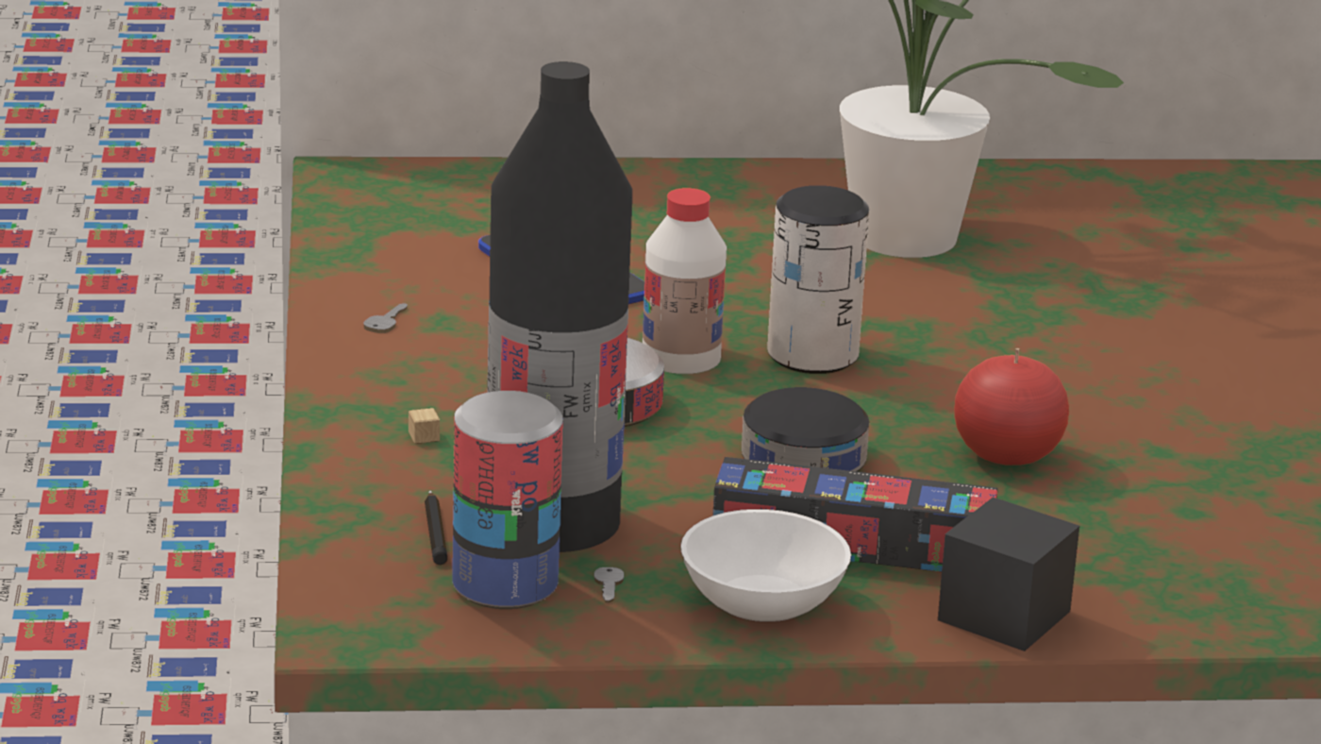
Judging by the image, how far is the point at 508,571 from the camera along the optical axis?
197.1cm

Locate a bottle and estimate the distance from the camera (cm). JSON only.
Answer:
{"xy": [685, 286], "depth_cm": 226.7}

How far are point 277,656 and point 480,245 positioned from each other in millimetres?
615

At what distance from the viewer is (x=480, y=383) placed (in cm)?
226.9

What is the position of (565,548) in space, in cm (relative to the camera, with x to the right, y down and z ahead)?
(-6.1, 11.2, 205.4)

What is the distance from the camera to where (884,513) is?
2.040m

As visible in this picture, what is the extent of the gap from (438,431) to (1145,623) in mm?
501

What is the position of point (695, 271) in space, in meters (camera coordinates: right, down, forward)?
(0.025, -0.071, 2.263)

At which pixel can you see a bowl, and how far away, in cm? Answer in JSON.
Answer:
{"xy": [764, 563], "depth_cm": 203.4}

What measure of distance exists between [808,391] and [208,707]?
4.614ft

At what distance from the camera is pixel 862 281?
7.526 feet

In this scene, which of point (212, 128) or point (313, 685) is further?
point (212, 128)

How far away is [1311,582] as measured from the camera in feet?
6.754

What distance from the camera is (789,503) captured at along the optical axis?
6.721ft

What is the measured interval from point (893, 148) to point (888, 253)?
9.5cm

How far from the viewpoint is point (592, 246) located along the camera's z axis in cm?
196.7

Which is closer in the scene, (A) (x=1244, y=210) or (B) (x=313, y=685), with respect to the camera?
(B) (x=313, y=685)

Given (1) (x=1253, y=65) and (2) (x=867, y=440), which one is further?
(1) (x=1253, y=65)

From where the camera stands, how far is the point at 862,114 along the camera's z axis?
2.480 m
